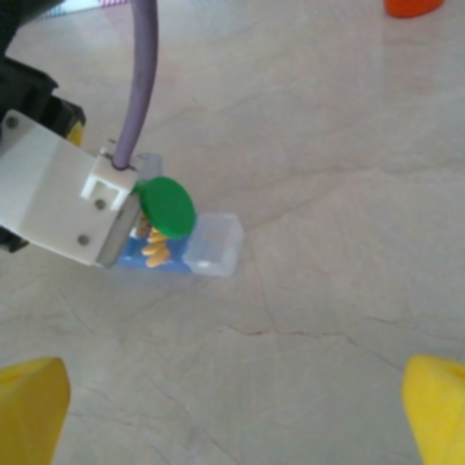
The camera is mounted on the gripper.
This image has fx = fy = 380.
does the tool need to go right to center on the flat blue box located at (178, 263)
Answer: no
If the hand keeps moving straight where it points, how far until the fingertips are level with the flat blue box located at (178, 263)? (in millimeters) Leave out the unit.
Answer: 142
